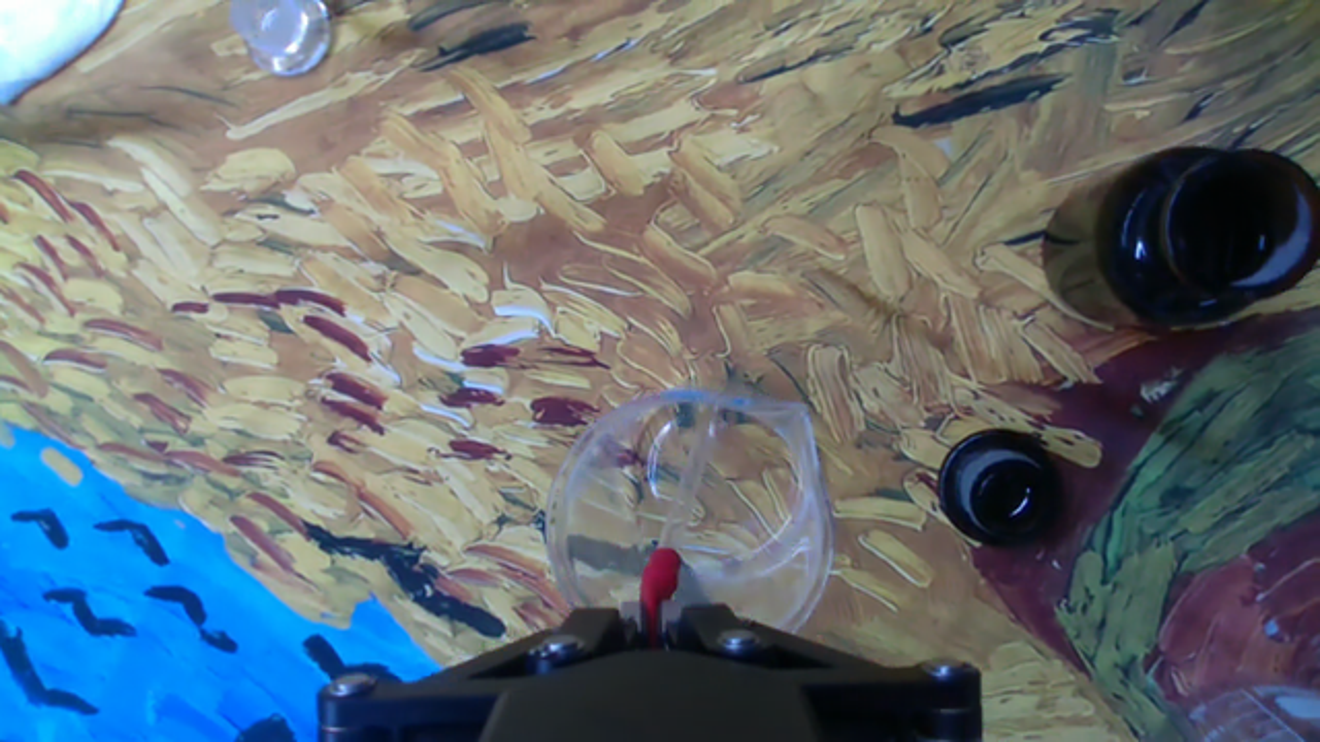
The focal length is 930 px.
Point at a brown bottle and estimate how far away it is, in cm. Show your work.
Pixel: (1184, 240)
Edge pixels: (1181, 149), (1181, 326)
Apparent size = 326 - 149 = 177 px
True size ≈ 5.4 cm
Distance = focal length × true size / apparent size = 930 × 5.4 / 177 = 28.4 cm
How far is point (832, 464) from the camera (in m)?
0.375
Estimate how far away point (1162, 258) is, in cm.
26.5
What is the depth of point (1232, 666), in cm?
35.8
